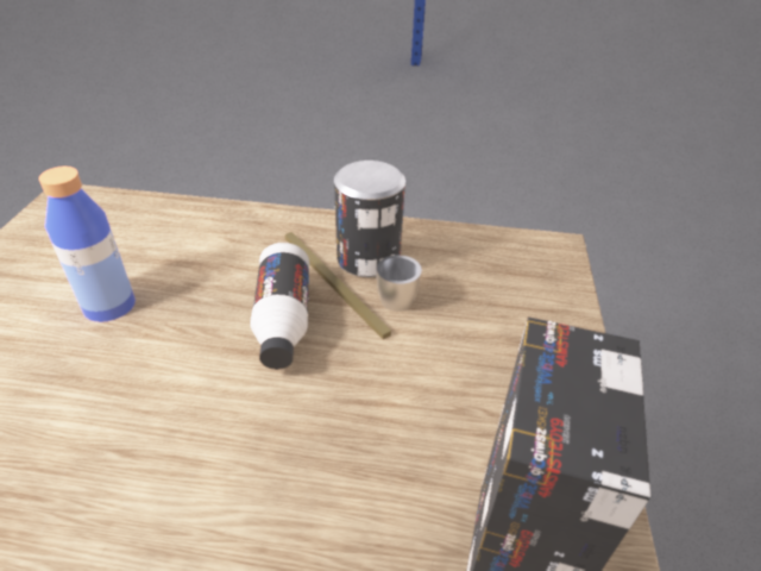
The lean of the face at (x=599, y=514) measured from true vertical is 0 degrees.
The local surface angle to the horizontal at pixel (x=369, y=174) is 0 degrees.
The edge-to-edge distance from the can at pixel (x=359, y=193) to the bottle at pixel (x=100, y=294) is 21.9 cm.
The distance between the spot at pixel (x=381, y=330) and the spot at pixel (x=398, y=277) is 7.3 cm.
